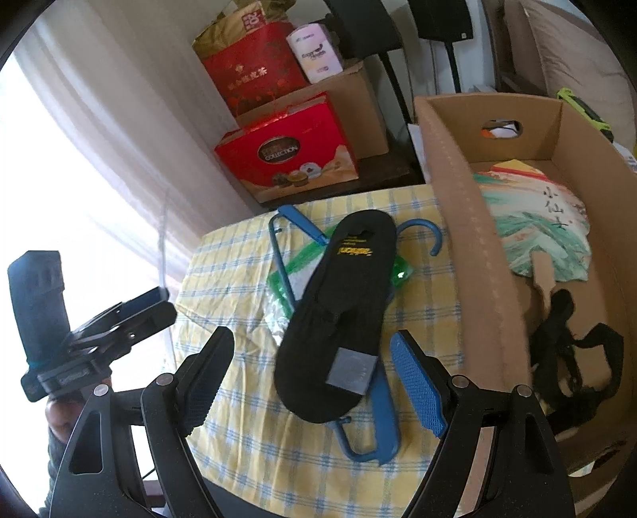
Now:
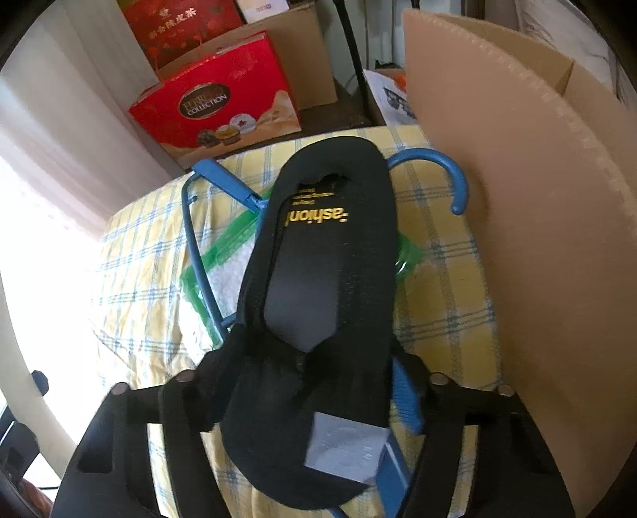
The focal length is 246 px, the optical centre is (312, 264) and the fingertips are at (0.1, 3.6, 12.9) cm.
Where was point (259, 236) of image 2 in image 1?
[321, 259]
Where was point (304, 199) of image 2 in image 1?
[350, 242]
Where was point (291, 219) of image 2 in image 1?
[341, 251]
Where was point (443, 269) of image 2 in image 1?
[428, 281]
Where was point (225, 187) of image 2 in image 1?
[301, 225]
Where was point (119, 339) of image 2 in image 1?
[209, 318]
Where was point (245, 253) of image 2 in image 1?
[312, 266]
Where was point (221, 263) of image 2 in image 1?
[296, 271]
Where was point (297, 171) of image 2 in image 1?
[347, 226]
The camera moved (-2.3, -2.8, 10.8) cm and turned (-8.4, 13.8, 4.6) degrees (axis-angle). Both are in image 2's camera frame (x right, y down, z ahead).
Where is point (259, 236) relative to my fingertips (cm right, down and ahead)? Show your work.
Same point in image 1: (321, 259)
Lens distortion: too large to triangulate
Depth ≈ 13.8 cm
Right of the camera = (x - centre x) · depth / focal length = (259 - 312) · 13.8 / 246 = -3.0 cm
Down from the camera = (y - centre y) · depth / focal length = (236 - 264) · 13.8 / 246 = -1.6 cm
Offset = (right, down, depth) - fingertips = (-3.0, -1.6, 13.8) - (0.1, 3.6, 12.9) = (-3.1, -5.2, 0.9) cm
Is that point where the fingertips would close? no
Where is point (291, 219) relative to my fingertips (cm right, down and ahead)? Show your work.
Same point in image 1: (341, 251)
Lens distortion: too large to triangulate
Depth ≈ 13.5 cm
Right of the camera = (x - centre x) · depth / focal length = (291 - 312) · 13.5 / 246 = -1.2 cm
Down from the camera = (y - centre y) · depth / focal length = (219 - 264) · 13.5 / 246 = -2.5 cm
Offset = (right, down, depth) - fingertips = (-1.2, -2.5, 13.5) - (0.1, 3.6, 12.9) = (-1.3, -6.1, 0.6) cm
Is that point where the fingertips would close? no
